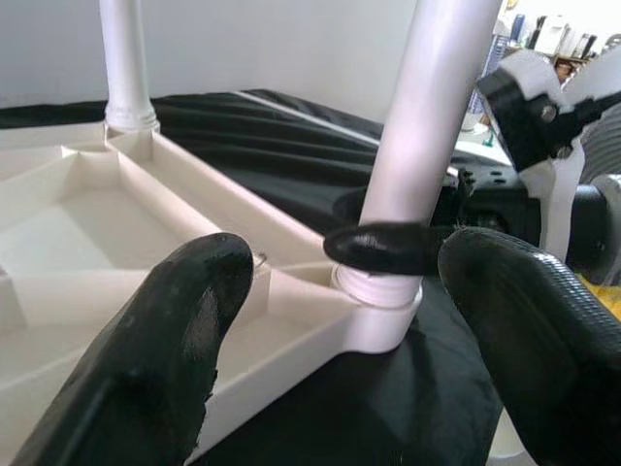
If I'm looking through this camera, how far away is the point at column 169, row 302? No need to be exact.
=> Its depth is about 3 inches.
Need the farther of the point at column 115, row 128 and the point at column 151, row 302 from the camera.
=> That's the point at column 115, row 128.
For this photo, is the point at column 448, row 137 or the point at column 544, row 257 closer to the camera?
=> It looks like the point at column 544, row 257 is nearer.
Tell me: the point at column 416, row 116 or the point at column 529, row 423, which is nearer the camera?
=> I'd say the point at column 529, row 423.
